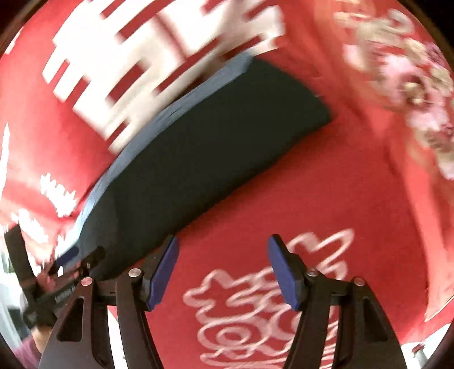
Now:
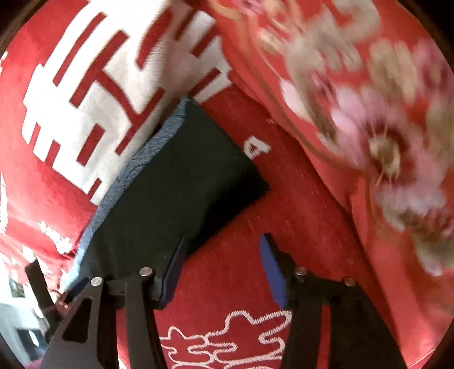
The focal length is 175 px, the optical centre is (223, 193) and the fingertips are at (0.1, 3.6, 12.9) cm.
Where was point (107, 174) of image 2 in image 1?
[138, 116]
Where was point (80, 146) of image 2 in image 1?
[114, 82]
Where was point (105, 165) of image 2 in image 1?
[138, 105]
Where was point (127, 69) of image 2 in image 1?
[191, 12]
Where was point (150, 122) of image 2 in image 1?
[198, 67]
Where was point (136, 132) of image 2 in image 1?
[182, 74]
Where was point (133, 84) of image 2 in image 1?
[193, 26]
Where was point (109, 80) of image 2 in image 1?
[167, 19]
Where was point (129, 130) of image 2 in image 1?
[174, 71]
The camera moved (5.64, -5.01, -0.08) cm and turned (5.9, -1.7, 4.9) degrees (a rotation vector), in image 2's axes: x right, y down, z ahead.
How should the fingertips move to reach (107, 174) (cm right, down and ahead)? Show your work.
In image 1: (138, 116)
Lens distortion: too large to triangulate
Depth ≈ 23.2 cm
Right of the camera ≈ -18.3 cm
Down from the camera ≈ -2.9 cm
Offset = (right, down, depth) - fingertips = (-18.3, -2.9, 23.2) - (0.1, 3.6, 12.9) = (-18.4, -6.5, 10.3) cm
Is that point where the fingertips would close? no
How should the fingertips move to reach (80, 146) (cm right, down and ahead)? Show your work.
In image 1: (114, 82)
Lens distortion: too large to triangulate
Depth ≈ 18.6 cm
Right of the camera ≈ -21.0 cm
Down from the camera ≈ -6.9 cm
Offset = (right, down, depth) - fingertips = (-21.0, -6.9, 18.6) - (0.1, 3.6, 12.9) = (-21.1, -10.5, 5.7) cm
Is that point where the fingertips would close? no
